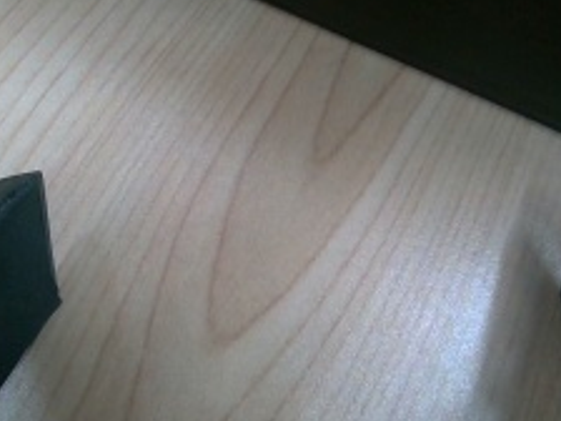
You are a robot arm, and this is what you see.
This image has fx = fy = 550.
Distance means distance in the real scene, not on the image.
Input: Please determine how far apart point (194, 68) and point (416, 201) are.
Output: about 2.1 in
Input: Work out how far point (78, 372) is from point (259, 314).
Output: about 1.2 in
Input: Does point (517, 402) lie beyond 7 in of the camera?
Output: no
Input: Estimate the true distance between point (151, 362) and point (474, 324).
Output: about 2.2 in
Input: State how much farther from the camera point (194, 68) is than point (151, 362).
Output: about 0.9 in
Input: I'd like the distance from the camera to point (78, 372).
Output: about 3.6 in
